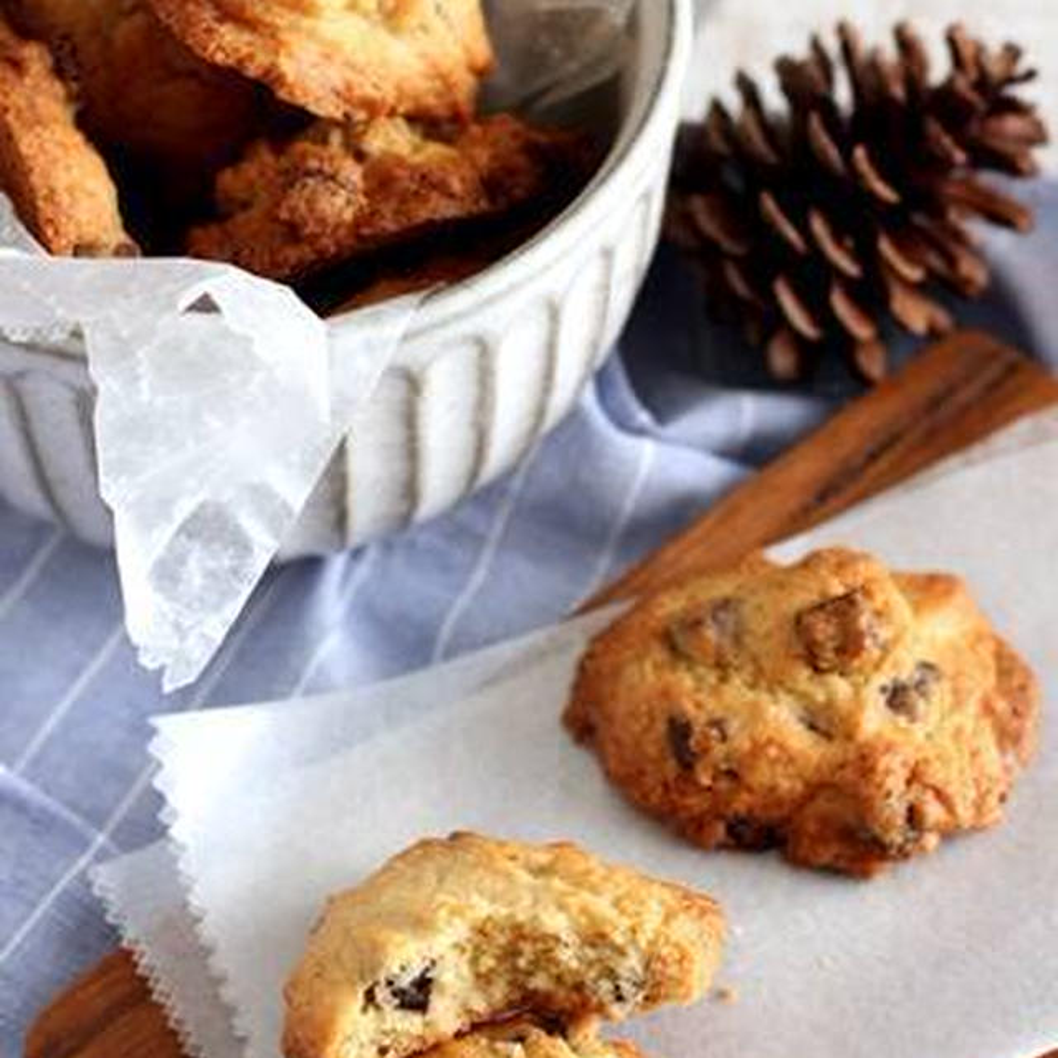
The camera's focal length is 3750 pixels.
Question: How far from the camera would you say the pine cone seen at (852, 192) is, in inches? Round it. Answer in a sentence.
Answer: The distance between the lens and the pine cone seen at (852, 192) is 25 inches.

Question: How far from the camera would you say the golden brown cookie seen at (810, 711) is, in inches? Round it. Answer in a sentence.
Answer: The distance between the lens and the golden brown cookie seen at (810, 711) is 22 inches.

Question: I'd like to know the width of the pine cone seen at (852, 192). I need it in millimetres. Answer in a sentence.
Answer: To fit around the pine cone seen at (852, 192), the fingers should spread 54 millimetres.

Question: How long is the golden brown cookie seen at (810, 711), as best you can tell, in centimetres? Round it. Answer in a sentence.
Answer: The overall length of the golden brown cookie seen at (810, 711) works out to 7 centimetres.

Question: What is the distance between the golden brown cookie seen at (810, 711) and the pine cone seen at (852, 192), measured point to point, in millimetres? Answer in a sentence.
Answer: A string stretched from the golden brown cookie seen at (810, 711) to the pine cone seen at (852, 192) would measure 119 millimetres.

